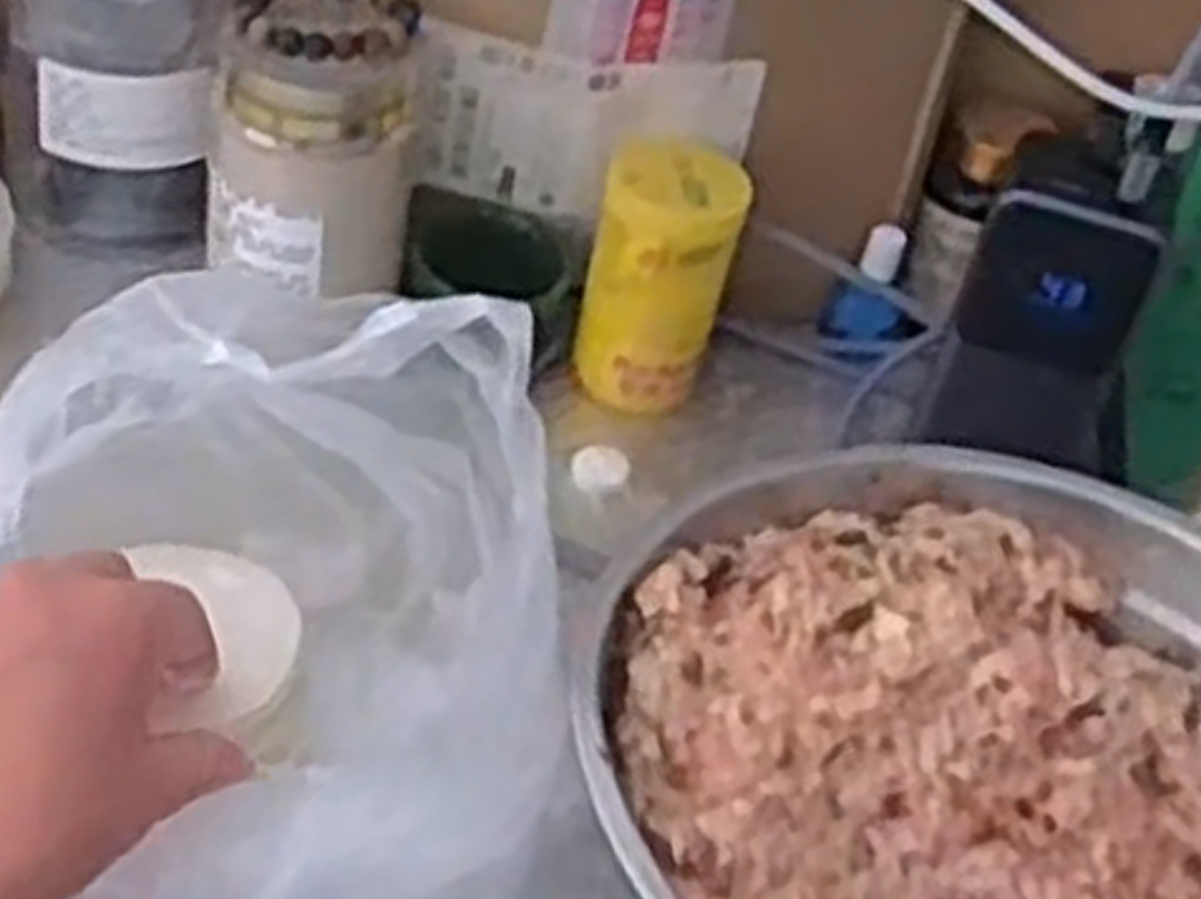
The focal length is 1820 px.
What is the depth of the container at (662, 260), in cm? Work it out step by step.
Edge pixels: (689, 140), (627, 417)
True size ~ 10.2 cm
Apparent size = sqrt((689 - 627)**2 + (417 - 140)**2) = 284 px
Distance from the camera = focal length * true size / apparent size = 1820 * 10.2 / 284 = 65.4 cm
